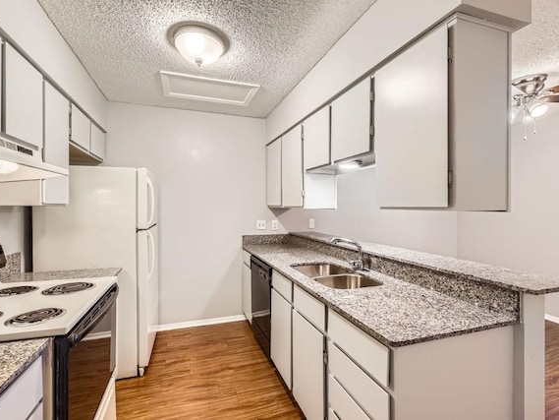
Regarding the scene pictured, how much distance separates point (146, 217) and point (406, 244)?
3.94m

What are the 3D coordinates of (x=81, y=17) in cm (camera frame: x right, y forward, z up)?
(-122, 162, 118)

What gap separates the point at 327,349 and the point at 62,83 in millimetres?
2382

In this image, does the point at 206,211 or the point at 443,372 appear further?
the point at 206,211

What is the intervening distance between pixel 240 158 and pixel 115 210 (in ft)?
5.29

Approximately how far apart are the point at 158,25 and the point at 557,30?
2.69 metres

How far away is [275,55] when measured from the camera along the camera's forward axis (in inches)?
82.1

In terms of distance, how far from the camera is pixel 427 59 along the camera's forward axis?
1279 millimetres

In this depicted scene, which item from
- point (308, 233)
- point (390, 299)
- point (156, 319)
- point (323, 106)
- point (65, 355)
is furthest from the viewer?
point (308, 233)

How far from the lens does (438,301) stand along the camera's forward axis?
4.72ft

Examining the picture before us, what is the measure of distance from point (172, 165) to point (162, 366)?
2.04 meters

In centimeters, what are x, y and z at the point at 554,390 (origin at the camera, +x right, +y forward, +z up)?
(209, 217, -138)

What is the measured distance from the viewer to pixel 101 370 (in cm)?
144

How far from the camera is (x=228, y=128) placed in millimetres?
3320

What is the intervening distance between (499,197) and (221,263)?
8.89 ft

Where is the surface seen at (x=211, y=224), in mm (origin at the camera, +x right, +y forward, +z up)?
(-821, 3242, -178)

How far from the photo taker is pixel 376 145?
5.22 feet

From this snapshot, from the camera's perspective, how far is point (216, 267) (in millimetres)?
3253

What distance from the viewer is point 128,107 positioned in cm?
294

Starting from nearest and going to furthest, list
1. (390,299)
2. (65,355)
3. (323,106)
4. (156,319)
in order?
1. (65,355)
2. (390,299)
3. (323,106)
4. (156,319)

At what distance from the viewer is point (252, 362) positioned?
8.09 feet

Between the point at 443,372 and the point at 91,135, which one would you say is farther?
the point at 91,135

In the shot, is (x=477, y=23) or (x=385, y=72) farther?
(x=385, y=72)
